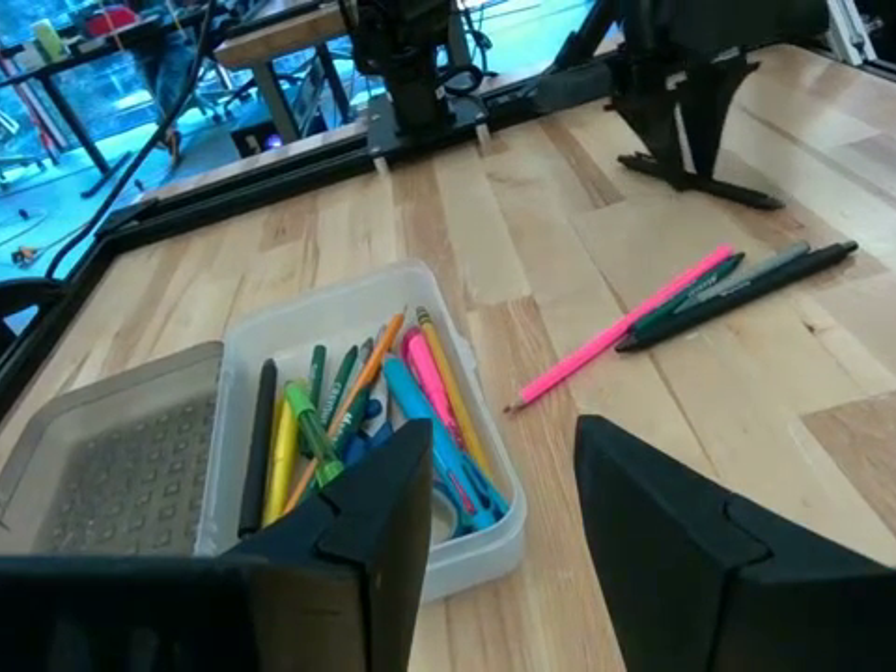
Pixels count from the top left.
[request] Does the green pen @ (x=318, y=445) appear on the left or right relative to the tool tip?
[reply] left
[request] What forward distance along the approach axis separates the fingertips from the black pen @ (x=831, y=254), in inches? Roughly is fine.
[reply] 9
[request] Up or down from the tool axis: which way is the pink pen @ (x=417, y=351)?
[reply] down
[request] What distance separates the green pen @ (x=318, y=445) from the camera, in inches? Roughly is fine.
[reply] 12
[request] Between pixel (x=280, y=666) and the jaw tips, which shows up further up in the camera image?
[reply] The jaw tips.
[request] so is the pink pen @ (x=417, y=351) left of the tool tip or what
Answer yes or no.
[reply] Yes.
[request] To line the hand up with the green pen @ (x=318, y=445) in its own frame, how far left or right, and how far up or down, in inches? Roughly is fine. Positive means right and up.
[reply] -3, -4
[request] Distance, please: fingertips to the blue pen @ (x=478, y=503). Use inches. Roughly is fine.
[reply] 6
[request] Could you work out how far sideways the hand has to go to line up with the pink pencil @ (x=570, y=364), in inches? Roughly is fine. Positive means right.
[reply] 2
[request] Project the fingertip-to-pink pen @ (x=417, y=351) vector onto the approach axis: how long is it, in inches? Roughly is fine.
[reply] 9
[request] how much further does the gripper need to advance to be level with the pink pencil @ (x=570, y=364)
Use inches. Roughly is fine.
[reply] 8
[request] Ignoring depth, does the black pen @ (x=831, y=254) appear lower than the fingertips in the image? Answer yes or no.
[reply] No.
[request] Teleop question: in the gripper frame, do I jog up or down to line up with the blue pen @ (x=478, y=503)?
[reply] down
